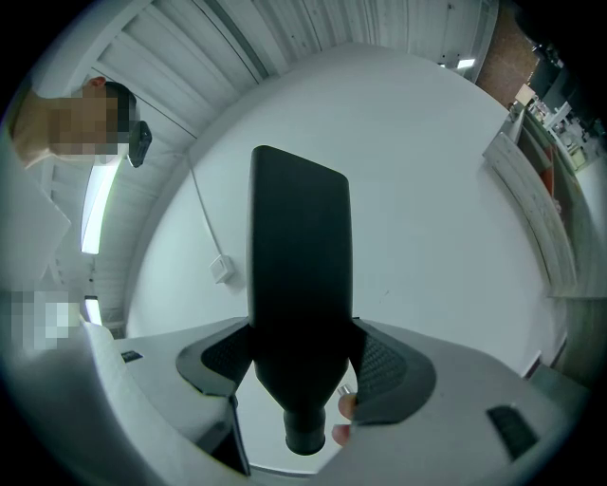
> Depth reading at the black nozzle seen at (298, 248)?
Around 9.6 cm.
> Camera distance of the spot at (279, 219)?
9.4 cm or so.
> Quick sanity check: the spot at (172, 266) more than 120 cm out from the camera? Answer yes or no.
no
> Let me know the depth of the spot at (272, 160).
That's 9.5 cm.
